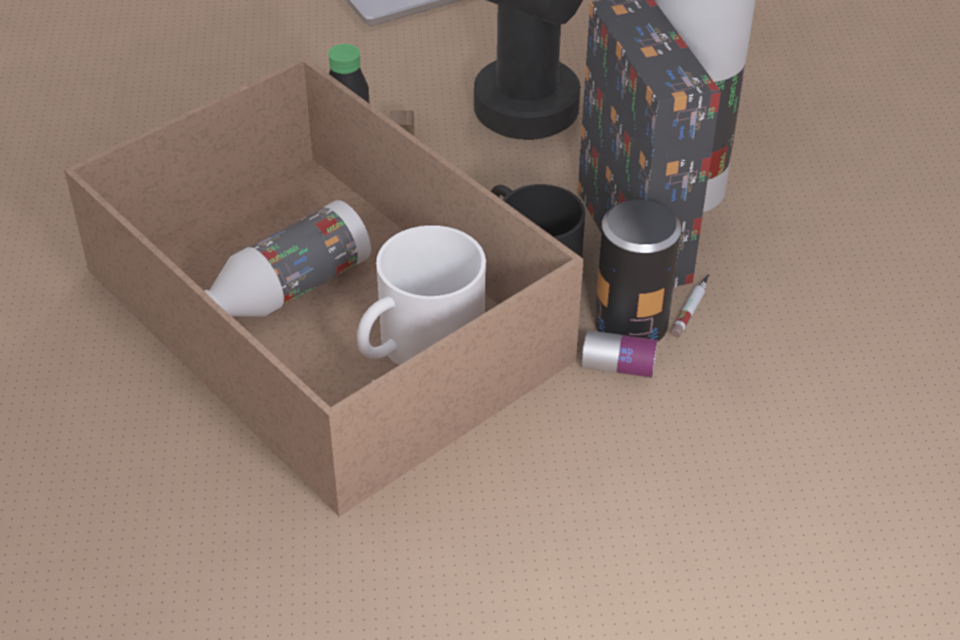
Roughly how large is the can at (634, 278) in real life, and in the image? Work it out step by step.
Actual span: about 11.9 cm
Edge pixels: (627, 335), (645, 200)
Apparent span = sqrt((645 - 627)^2 + (335 - 200)^2) = 136 px
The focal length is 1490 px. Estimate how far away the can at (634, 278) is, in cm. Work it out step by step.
Distance = focal length * actual span / apparent span = 1490 * 11.9 / 136 = 130.4 cm
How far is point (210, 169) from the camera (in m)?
1.408
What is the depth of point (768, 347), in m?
1.314
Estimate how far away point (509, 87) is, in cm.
151.0
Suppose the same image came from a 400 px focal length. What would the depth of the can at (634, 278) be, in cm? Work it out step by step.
Distance = focal length * actual span / apparent span = 400 * 11.9 / 136 = 35.0 cm
